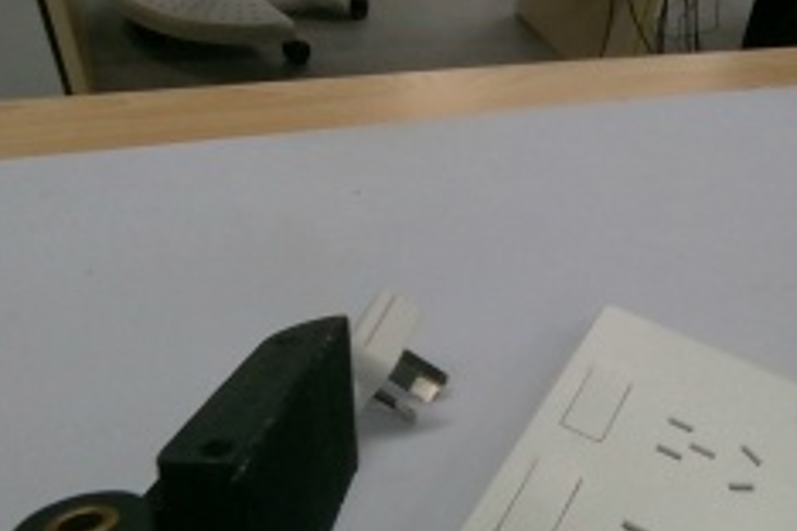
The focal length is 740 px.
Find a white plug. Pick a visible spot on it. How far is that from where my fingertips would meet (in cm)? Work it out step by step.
Where the fingertips would meet: pixel (578, 362), depth ≈ 11.2 cm
White plug: pixel (396, 379), depth ≈ 23.8 cm
Forward = object depth - fingertip depth = 23.8 - 11.2 = 12.6 cm
Right of the fingertips ≈ -4.6 cm
Down from the fingertips ≈ 1.3 cm
Distance = sqrt(forward^2 + right^2 + down^2) = sqrt(12.6^2 + (-4.6)^2 + 1.3^2) = 13.5 cm
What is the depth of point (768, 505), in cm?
21.5
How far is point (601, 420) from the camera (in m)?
0.23
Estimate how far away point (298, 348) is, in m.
0.09
